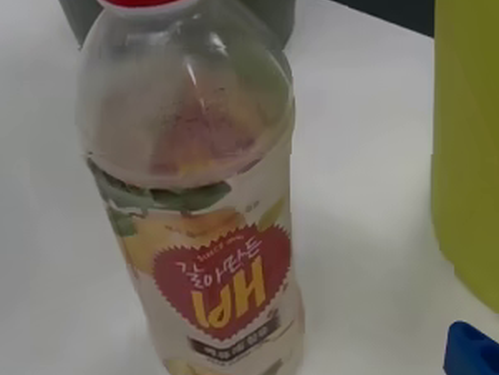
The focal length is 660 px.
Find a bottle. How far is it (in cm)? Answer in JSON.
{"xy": [183, 118], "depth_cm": 17.0}
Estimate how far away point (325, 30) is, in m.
0.46
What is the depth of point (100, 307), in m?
0.32
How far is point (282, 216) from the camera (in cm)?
21.3
